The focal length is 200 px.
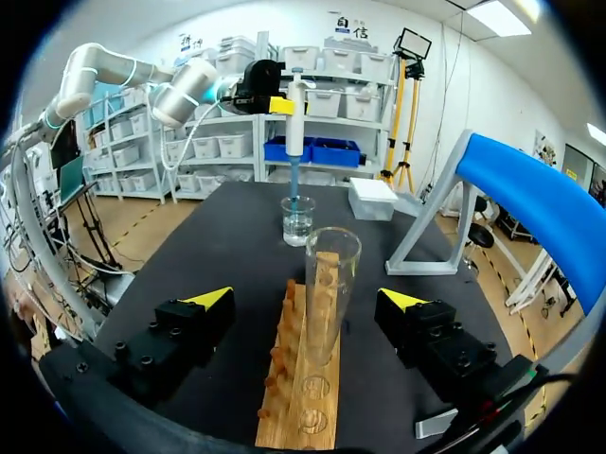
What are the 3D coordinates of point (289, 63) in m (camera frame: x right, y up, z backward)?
(-0.149, 1.316, -1.291)

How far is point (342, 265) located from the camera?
0.066m

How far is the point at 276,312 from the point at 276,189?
1.442 ft

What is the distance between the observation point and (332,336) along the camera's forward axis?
0.100m

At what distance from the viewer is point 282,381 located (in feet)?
0.538

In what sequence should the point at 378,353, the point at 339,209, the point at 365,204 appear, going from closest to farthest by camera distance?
the point at 378,353
the point at 365,204
the point at 339,209

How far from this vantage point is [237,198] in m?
0.571

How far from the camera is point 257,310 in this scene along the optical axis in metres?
0.262

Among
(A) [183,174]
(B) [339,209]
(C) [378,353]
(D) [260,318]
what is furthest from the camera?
(A) [183,174]

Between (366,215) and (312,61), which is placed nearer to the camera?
(366,215)

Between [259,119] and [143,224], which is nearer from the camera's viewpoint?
[259,119]

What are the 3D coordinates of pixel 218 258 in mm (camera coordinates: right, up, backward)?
(-168, -71, -348)

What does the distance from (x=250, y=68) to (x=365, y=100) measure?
1.410m

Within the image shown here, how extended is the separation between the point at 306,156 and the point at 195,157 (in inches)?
49.57

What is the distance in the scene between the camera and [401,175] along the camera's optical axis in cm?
180.2

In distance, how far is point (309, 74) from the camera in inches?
51.72

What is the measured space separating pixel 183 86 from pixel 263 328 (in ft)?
1.585

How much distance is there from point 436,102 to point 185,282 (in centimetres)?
270.0

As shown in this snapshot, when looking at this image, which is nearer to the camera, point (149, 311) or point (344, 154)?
point (149, 311)

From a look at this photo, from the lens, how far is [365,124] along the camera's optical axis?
4.886ft

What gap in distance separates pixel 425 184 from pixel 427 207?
2439 millimetres

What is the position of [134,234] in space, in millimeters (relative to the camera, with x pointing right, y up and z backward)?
(-1838, -141, -1542)

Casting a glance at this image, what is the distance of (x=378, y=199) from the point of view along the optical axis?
0.460 metres
